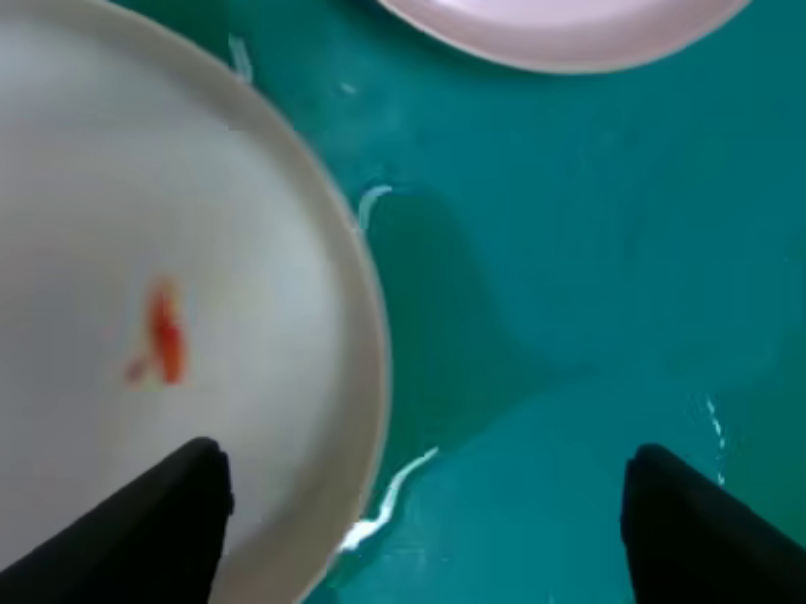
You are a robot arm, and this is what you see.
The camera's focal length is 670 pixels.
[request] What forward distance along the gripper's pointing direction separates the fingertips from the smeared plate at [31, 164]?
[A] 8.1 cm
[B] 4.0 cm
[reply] A
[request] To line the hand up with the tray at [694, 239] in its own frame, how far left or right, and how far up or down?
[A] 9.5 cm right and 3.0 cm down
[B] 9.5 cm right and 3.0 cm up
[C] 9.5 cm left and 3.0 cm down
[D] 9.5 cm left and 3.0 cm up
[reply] A
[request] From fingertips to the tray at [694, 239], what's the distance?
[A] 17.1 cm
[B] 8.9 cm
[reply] A
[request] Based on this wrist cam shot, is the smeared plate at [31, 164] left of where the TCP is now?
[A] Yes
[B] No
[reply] A
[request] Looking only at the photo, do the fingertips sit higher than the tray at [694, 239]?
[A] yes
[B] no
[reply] B
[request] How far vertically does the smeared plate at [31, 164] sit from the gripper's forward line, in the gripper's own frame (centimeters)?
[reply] 1.8 cm up
